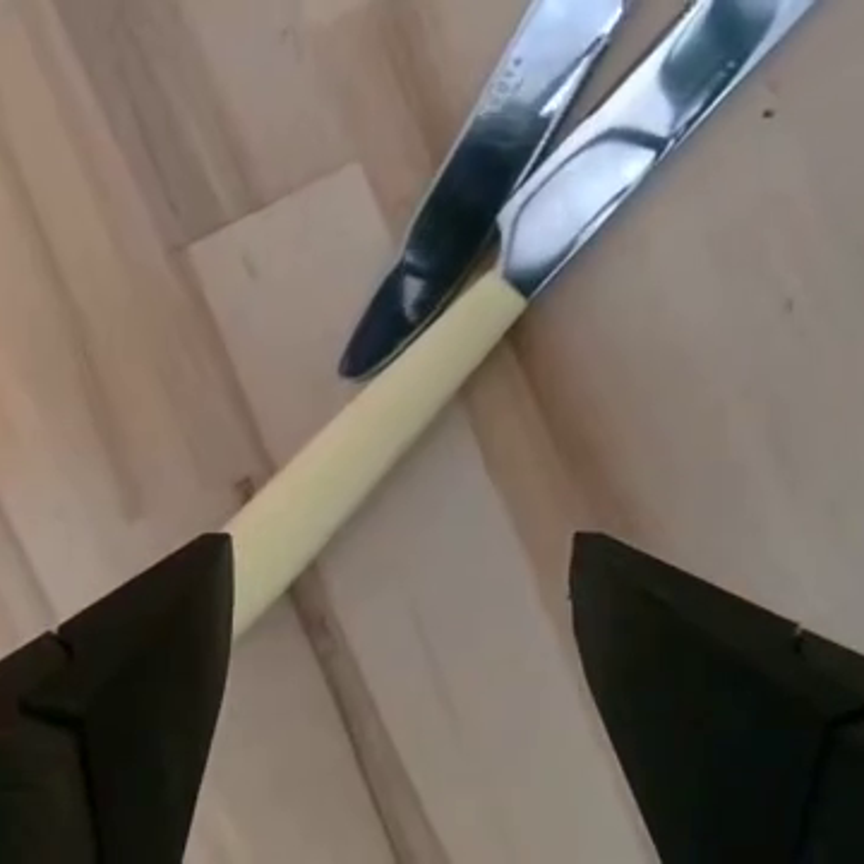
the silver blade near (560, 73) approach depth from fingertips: 6cm
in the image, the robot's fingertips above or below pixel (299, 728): above
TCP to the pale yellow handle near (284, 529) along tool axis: 5cm
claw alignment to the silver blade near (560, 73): right: 3cm, up: 7cm
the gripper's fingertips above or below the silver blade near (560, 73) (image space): below
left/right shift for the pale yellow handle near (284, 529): left: 2cm
